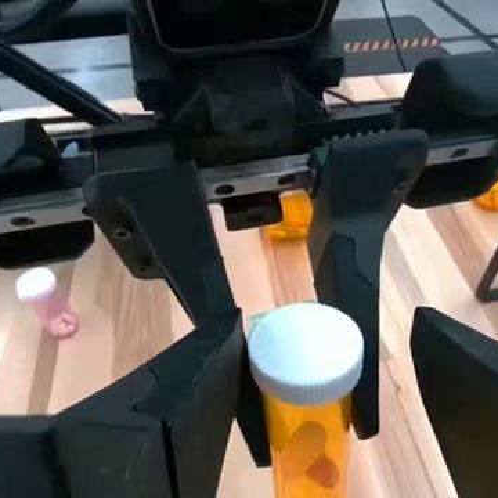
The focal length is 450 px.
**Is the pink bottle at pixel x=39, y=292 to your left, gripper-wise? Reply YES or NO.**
YES

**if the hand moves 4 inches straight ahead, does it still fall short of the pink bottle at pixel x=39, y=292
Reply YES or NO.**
YES

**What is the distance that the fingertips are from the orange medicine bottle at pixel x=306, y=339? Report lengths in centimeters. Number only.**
1.2

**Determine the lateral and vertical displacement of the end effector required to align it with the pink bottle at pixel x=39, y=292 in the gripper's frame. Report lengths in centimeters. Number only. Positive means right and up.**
[-19.1, -8.5]

